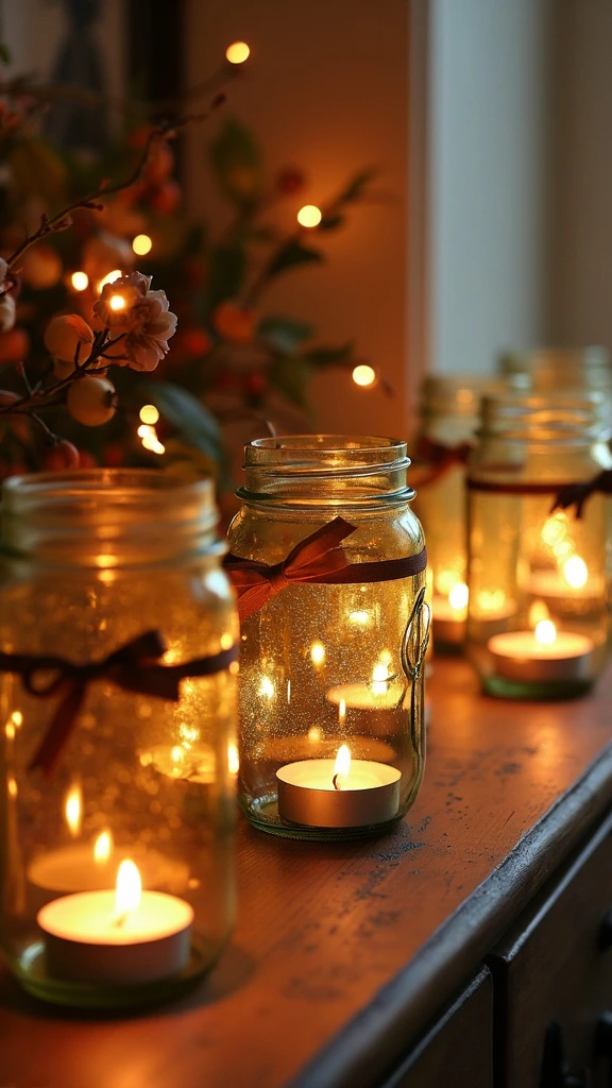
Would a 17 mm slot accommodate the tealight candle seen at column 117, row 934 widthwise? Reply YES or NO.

NO

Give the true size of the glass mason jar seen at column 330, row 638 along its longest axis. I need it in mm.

129 mm

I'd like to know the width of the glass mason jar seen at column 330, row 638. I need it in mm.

59 mm

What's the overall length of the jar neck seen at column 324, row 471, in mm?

52 mm

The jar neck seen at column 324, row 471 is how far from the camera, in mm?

621 mm

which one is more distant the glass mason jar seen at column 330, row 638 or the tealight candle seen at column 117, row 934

the glass mason jar

